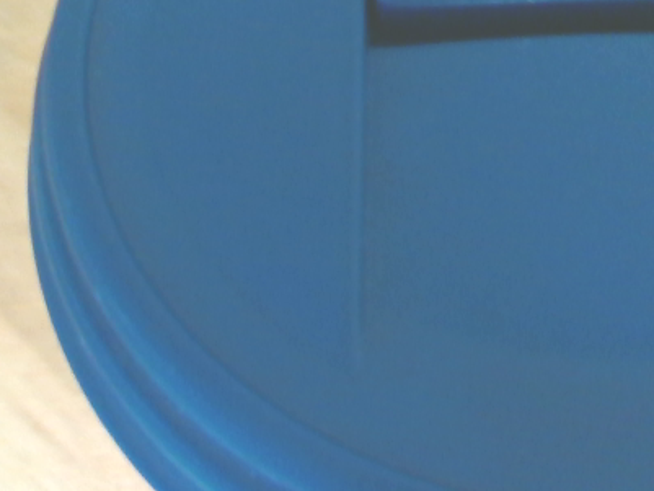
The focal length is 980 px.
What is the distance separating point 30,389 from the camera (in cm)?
42.0

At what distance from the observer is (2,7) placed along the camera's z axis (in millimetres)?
436

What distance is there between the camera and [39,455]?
1.381 ft

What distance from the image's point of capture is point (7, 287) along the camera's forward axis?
42.0 cm

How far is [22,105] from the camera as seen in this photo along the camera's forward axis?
1.407 ft

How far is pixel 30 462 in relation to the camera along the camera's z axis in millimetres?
421
